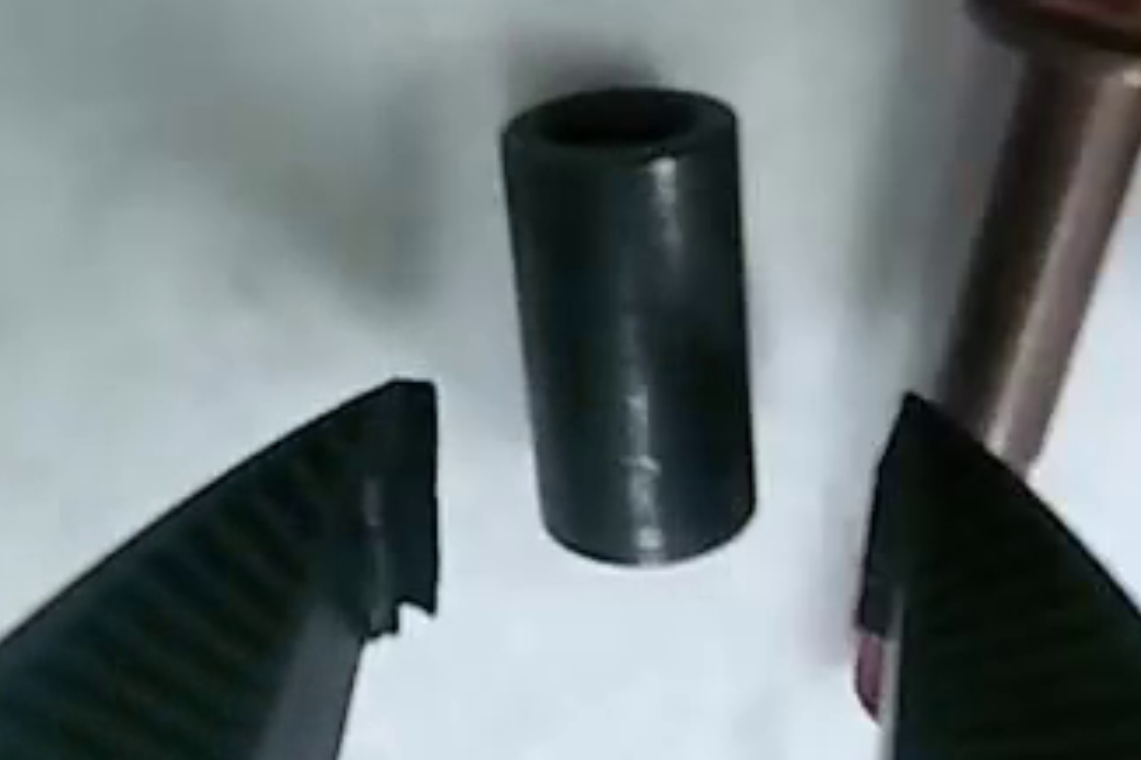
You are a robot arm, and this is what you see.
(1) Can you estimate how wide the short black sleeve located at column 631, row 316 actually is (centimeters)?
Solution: 1.7
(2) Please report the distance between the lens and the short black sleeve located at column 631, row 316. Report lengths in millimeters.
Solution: 116
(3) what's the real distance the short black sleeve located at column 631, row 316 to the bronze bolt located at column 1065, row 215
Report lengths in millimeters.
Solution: 36
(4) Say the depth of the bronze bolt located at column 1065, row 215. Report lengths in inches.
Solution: 4.8
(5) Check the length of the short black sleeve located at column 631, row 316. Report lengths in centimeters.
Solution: 3.8
